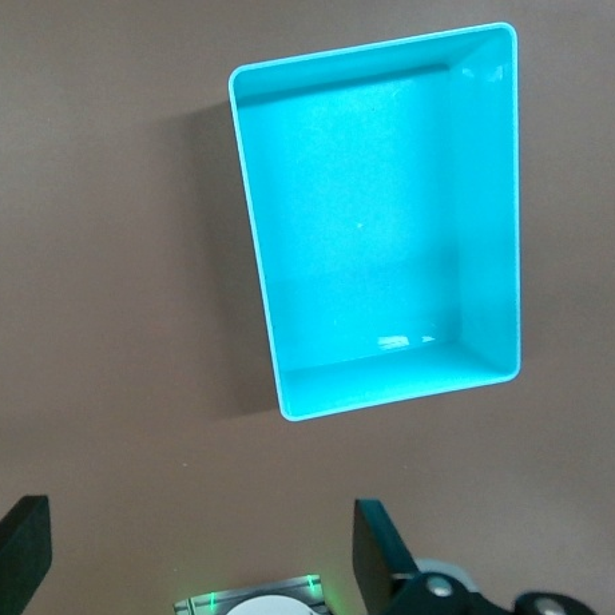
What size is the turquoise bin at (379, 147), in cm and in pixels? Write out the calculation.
Physical size ≈ 32.2 cm
Edge pixels: (369, 45), (425, 394)
Apparent size = √((425 - 369)² + (394 - 45)²) = 353 px
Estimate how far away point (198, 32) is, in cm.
49.7
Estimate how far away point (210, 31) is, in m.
0.497
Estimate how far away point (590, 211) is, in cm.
56.5
